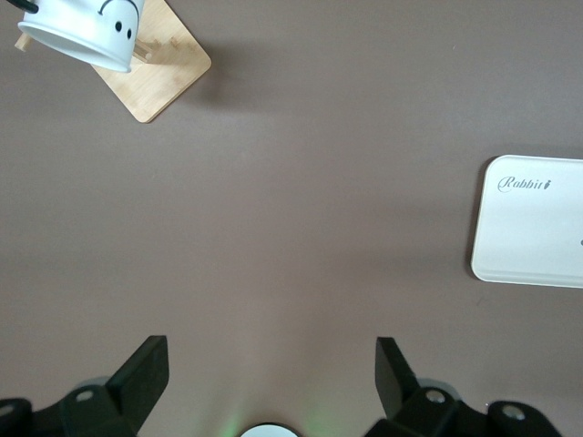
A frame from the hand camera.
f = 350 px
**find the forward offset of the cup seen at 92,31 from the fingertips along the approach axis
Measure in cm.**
16.7cm

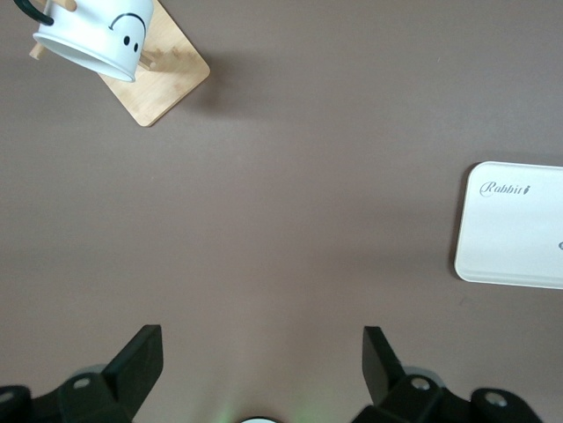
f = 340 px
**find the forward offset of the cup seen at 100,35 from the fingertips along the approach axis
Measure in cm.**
17.5cm

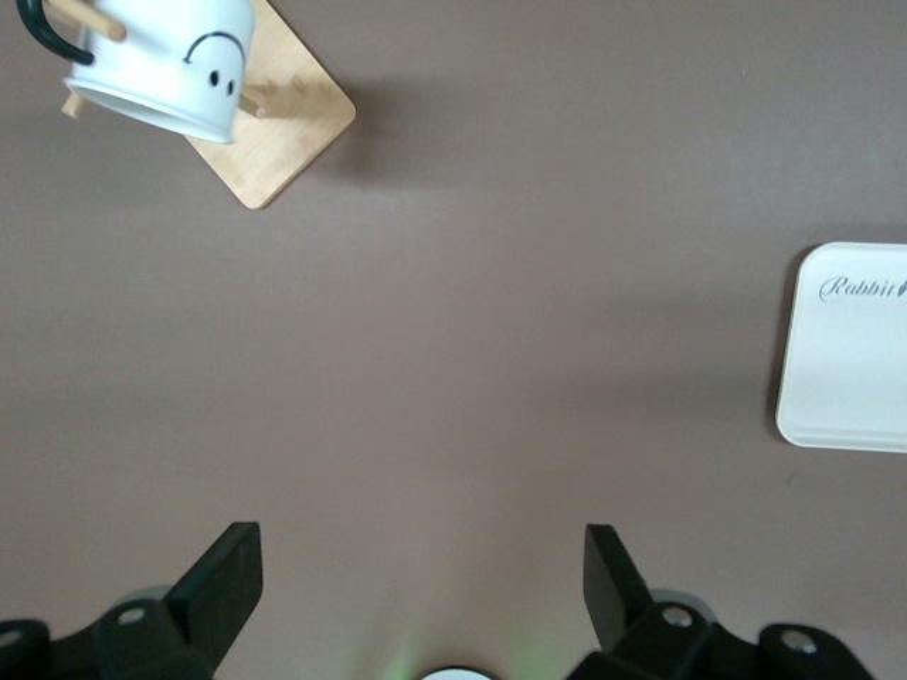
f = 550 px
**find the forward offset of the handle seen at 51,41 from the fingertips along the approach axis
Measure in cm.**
14.8cm

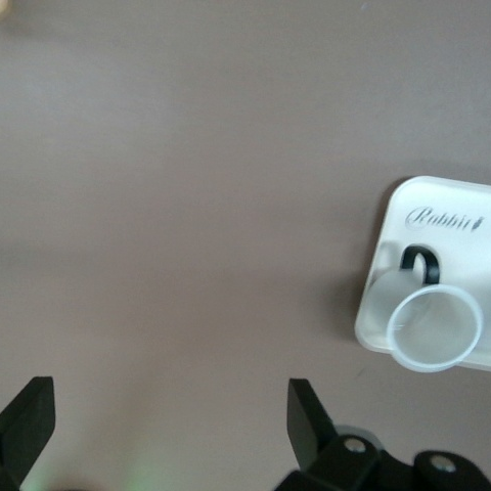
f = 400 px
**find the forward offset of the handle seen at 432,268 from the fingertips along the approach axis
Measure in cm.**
25.6cm

